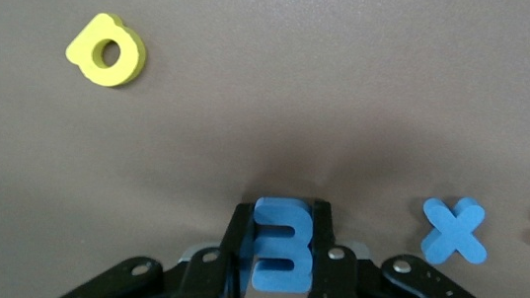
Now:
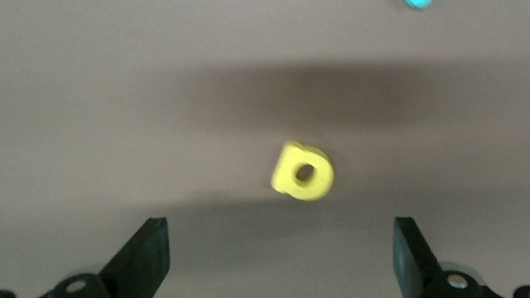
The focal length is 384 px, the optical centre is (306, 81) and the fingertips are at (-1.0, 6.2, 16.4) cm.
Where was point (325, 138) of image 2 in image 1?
[152, 29]
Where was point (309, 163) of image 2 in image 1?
[118, 42]
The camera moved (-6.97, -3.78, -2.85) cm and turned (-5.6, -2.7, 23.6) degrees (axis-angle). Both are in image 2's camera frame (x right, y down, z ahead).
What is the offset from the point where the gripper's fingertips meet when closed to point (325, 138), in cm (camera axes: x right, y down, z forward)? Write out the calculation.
In image 1: (152, 29)
Lens distortion: small
Without the rotation = (152, 29) rotated by (5.6, 2.7, -23.6) degrees = (155, 55)
Shift in x = 155 − 325 = -170 px
Pixels from centre = 155 − 306 = -151 px
Depth = (focal length × move right − pixels from centre × move ahead) / shift = (384 × (-6.97) − (-151) × (-2.85)) / (-170) = (-2676.48 − 430.35) / (-170) = -3106.83 / (-170) = 18.3 cm
Right of the camera = (x − centre x) × depth / focal length = (325 − 306) × 18.3 / 384 = 0.9 cm
Down from the camera = (y − centre y) × depth / focal length = (138 − 81) × 18.3 / 384 = 2.7 cm
Offset = (right, down, depth) − fingertips = (0.9, 2.7, 18.3) − (-1.0, 6.2, 16.4) = (1.9, -3.5, 1.9) cm
Between the fingers? no
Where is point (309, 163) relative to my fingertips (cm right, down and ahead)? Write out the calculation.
In image 1: (118, 42)
Lens distortion: small
Without the rotation = (118, 42) rotated by (5.6, 2.7, -23.6) degrees = (131, 80)
Shift in x = 131 − 309 = -178 px
Pixels from centre = 131 − 306 = -175 px
Depth = (focal length × move right − pixels from centre × move ahead) / shift = (384 × (-6.97) − (-175) × (-2.85)) / (-178) = (-2676.48 − 498.75) / (-178) = -3175.23 / (-178) = 17.8 cm
Right of the camera = (x − centre x) × depth / focal length = (309 − 306) × 17.8 / 384 = 0.1 cm
Down from the camera = (y − centre y) × depth / focal length = (163 − 81) × 17.8 / 384 = 3.8 cm
Offset = (right, down, depth) − fingertips = (0.1, 3.8, 17.8) − (-1.0, 6.2, 16.4) = (1.1, -2.4, 1.4) cm
Between the fingers? no
